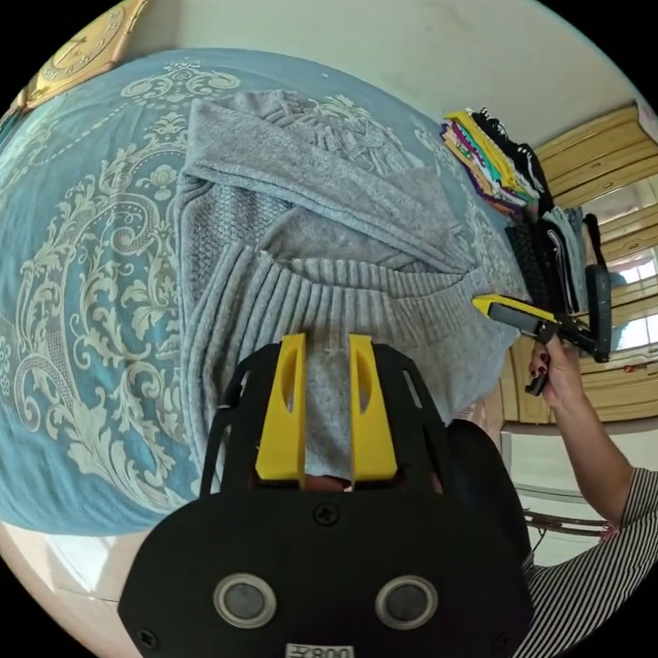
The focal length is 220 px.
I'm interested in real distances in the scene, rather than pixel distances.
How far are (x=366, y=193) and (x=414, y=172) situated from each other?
174 millimetres

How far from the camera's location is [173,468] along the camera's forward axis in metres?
0.115

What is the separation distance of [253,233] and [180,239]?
62 millimetres

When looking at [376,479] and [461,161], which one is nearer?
[376,479]

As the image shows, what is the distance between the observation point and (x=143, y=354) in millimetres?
128

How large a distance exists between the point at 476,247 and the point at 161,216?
1.761 feet

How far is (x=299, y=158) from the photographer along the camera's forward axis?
8.68 inches

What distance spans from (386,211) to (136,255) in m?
0.269

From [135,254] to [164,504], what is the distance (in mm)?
196

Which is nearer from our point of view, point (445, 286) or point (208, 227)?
point (208, 227)

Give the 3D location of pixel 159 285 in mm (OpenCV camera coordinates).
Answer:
(-130, -36, 142)

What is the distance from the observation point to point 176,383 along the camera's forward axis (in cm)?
13.4

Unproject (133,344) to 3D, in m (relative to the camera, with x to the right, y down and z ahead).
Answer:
(-0.142, 0.009, 0.126)

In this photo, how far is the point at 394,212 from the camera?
0.847 ft

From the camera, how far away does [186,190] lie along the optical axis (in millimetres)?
155

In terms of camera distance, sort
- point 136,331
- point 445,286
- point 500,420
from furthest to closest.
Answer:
point 500,420
point 445,286
point 136,331

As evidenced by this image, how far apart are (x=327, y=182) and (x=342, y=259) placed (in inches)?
3.92

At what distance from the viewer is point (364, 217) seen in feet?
0.715

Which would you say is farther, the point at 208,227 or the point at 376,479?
the point at 208,227

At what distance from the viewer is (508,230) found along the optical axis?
1.954 ft

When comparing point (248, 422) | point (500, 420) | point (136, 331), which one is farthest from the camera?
point (500, 420)

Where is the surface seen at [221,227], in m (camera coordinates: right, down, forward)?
(-0.090, -0.087, 0.166)

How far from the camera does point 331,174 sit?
0.235 m
